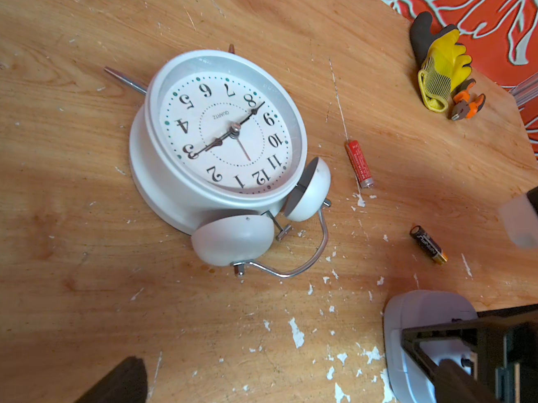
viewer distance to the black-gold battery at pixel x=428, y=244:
30.0 centimetres.
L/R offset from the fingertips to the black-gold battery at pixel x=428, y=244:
Right by 14.2 centimetres.
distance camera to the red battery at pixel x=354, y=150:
28.8 centimetres.
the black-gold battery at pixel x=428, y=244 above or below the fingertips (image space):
Above.
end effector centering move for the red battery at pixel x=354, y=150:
Right by 5.9 centimetres / up by 1.6 centimetres.
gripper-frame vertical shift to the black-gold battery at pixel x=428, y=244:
Down by 7.2 centimetres.
